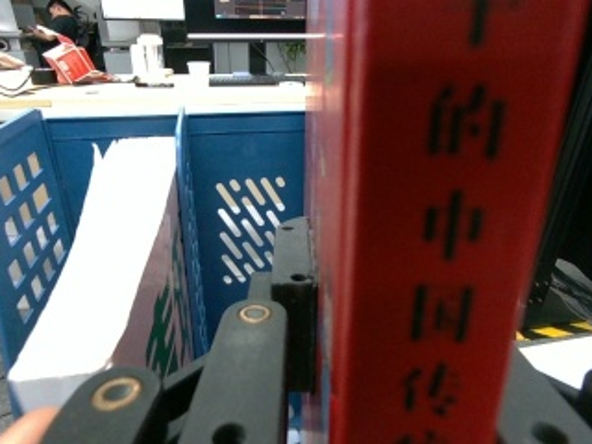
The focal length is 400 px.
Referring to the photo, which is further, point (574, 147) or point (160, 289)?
point (574, 147)

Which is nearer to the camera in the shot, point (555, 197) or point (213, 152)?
point (213, 152)

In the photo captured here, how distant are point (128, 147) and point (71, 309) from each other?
14.1 centimetres

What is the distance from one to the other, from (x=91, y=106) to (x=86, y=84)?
32.3cm

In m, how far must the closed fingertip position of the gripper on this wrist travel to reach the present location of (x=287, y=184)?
0.181

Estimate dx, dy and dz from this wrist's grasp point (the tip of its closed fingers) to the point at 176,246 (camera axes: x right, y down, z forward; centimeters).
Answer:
(-5.9, 0.3, 5.1)

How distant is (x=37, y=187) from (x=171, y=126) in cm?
8.2

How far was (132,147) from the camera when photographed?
21.2 centimetres

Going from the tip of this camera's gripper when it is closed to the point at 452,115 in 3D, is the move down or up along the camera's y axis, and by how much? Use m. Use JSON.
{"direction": "up", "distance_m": 0.017}

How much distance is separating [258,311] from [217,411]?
2.4 centimetres

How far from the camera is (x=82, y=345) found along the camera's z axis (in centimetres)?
8.0

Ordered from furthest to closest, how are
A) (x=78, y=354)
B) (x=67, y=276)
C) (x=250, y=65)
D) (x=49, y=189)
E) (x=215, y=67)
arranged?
(x=215, y=67) > (x=250, y=65) > (x=49, y=189) > (x=67, y=276) > (x=78, y=354)

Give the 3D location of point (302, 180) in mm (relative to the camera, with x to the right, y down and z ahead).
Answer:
(5, -30, 290)

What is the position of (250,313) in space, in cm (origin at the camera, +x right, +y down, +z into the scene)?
(-0.8, 1.7, 7.5)

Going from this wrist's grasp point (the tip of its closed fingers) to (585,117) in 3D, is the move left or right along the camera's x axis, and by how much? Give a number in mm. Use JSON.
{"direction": "right", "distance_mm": 872}

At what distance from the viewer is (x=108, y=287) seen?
0.098 meters

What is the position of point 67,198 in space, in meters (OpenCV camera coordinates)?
(-0.147, -0.015, 0.257)

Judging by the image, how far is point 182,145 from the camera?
0.641 ft

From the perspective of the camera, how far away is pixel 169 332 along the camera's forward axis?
13.2 cm

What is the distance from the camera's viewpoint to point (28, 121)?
0.216 m

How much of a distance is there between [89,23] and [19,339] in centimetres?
489.3

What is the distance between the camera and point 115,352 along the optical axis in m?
0.081

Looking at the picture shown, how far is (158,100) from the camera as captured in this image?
1.259 metres

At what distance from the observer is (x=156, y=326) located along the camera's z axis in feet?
0.385

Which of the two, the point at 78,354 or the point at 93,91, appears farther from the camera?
the point at 93,91

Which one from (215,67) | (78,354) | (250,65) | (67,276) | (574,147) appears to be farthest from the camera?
(215,67)

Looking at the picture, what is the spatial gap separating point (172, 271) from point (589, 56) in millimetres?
1451
